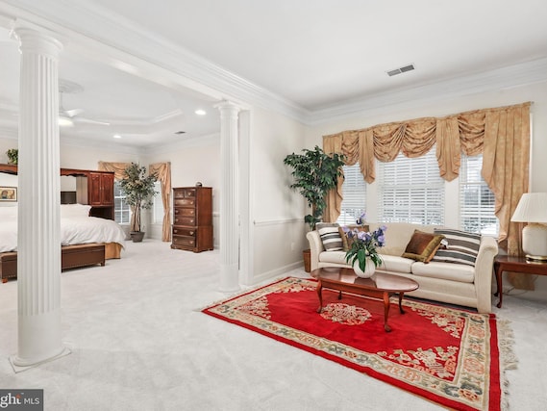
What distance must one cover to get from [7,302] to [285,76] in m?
4.76

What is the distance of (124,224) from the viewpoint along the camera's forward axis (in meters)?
9.59

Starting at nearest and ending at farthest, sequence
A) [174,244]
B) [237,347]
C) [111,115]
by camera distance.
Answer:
[237,347]
[111,115]
[174,244]

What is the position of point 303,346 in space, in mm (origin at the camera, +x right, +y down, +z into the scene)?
(266, 1248, 2548)

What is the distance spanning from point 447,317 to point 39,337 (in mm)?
3878

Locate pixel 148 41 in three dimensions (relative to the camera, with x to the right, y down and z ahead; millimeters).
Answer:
(-1331, -1746, 3151)

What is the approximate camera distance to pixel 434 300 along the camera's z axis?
141 inches

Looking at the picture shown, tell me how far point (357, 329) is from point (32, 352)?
278 centimetres

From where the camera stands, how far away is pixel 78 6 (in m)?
2.58

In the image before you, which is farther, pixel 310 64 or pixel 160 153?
pixel 160 153

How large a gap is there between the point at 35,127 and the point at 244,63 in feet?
7.91

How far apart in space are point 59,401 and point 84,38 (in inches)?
114

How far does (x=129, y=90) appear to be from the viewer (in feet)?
16.9

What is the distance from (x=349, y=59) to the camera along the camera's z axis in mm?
3664

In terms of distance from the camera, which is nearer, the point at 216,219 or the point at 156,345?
the point at 156,345

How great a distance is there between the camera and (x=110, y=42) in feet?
9.40

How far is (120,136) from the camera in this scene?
810cm

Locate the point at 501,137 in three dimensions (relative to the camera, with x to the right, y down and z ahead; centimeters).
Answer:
(312, -93, 384)

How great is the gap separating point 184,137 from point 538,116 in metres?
7.62

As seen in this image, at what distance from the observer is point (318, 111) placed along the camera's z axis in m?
5.65

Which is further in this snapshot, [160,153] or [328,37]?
[160,153]

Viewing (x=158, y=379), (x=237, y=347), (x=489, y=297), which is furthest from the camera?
(x=489, y=297)

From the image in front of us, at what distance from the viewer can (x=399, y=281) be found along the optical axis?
10.00 feet
